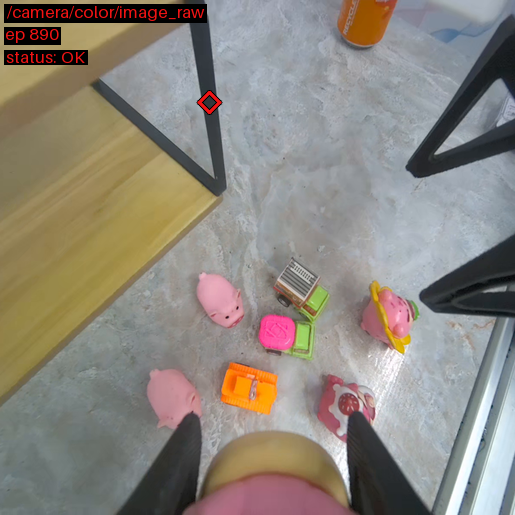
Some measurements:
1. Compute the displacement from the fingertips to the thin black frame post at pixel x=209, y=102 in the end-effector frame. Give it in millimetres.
Left 38 mm / up 92 mm / forward 155 mm.
